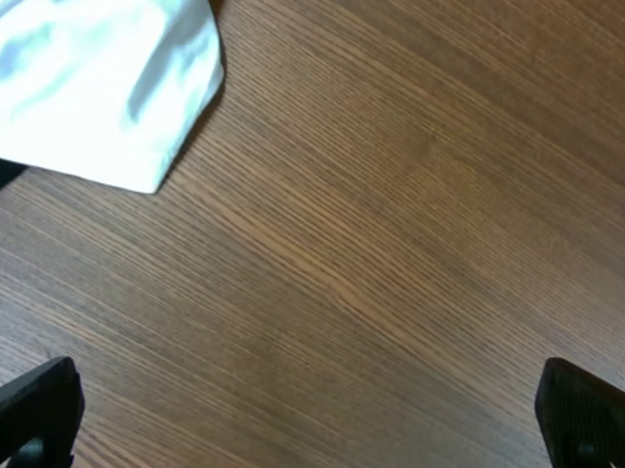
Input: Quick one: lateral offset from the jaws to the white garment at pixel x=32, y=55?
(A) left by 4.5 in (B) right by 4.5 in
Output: A
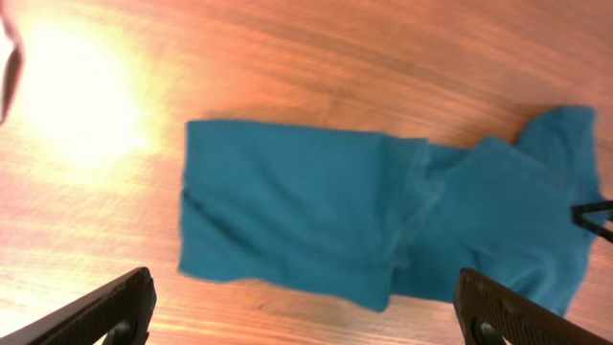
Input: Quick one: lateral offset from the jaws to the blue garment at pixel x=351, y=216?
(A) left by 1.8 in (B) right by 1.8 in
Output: B
